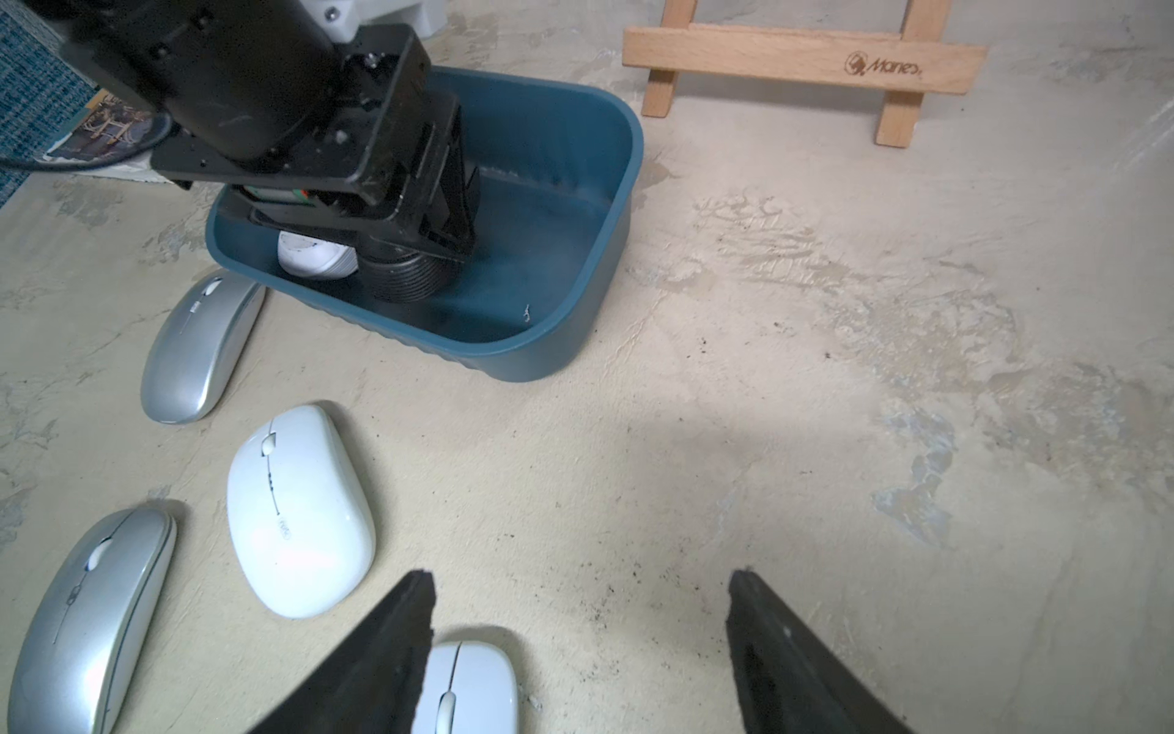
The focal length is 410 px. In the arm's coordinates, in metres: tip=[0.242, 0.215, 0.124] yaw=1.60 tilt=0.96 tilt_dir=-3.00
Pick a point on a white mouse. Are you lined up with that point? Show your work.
White mouse: at (299, 513)
Where the gripper would land if lowered vertically: (620, 599)
Error right in the image ≈ -0.156 m
Error up in the image ≈ 0.035 m
Image right, in the arm's axes = (cos(yaw), sin(yaw)) = (cos(1.60), sin(1.60)) = (-0.029, 1.000)
Image up, in the arm's axes = (-sin(yaw), cos(yaw)) = (-1.000, -0.029)
Move = error right × image right + error up × image up = -0.156 × (-0.029, 1.000) + 0.035 × (-1.000, -0.029) = (-0.030, -0.157) m
Target = tip + move = (0.242, 0.215) + (-0.030, -0.157) = (0.212, 0.058) m
Length of the move = √((-0.030)² + (-0.157)²) = 0.160 m
Lined up (within 0.02 m)? 0.160 ≥ 0.02, so no
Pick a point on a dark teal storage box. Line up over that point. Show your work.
Dark teal storage box: at (552, 136)
Where the gripper would land if lowered vertically: (620, 599)
Error right in the image ≈ -0.029 m
Error up in the image ≈ 0.243 m
Image right, in the arm's axes = (cos(yaw), sin(yaw)) = (cos(1.60), sin(1.60)) = (-0.029, 1.000)
Image up, in the arm's axes = (-sin(yaw), cos(yaw)) = (-1.000, -0.029)
Move = error right × image right + error up × image up = -0.029 × (-0.029, 1.000) + 0.243 × (-1.000, -0.029) = (-0.242, -0.036) m
Target = tip + move = (0.242, 0.215) + (-0.242, -0.036) = (0.000, 0.179) m
Length of the move = √((-0.242)² + (-0.036)²) = 0.245 m
Lined up already (within 0.02 m)? 0.245 ≥ 0.02, so no
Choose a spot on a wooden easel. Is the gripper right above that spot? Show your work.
Wooden easel: at (907, 65)
Where the gripper would land if lowered vertically: (620, 599)
Error right in the image ≈ 0.168 m
Error up in the image ≈ 0.237 m
Image right, in the arm's axes = (cos(yaw), sin(yaw)) = (cos(1.60), sin(1.60)) = (-0.029, 1.000)
Image up, in the arm's axes = (-sin(yaw), cos(yaw)) = (-1.000, -0.029)
Move = error right × image right + error up × image up = 0.168 × (-0.029, 1.000) + 0.237 × (-1.000, -0.029) = (-0.242, 0.161) m
Target = tip + move = (0.242, 0.215) + (-0.242, 0.161) = (0.000, 0.376) m
Length of the move = √((-0.242)² + 0.161²) = 0.291 m
Lined up (within 0.02 m)? 0.291 ≥ 0.02, so no
